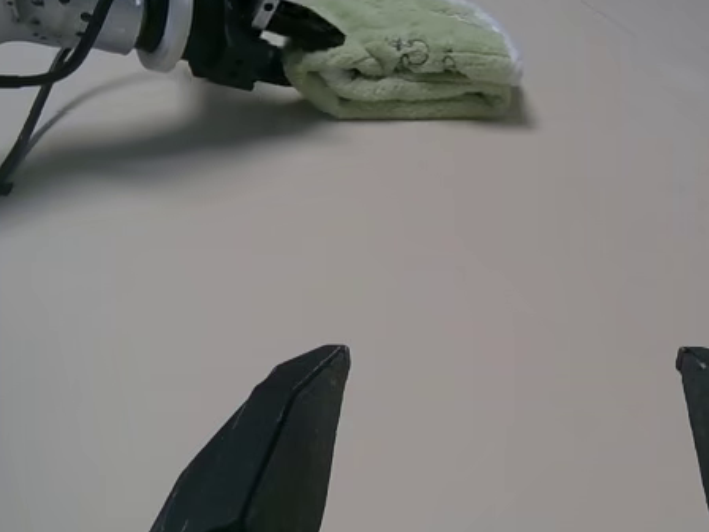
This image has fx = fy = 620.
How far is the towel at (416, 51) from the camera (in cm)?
43.7
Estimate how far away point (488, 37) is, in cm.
45.8
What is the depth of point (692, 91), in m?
0.532
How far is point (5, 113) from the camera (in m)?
0.400
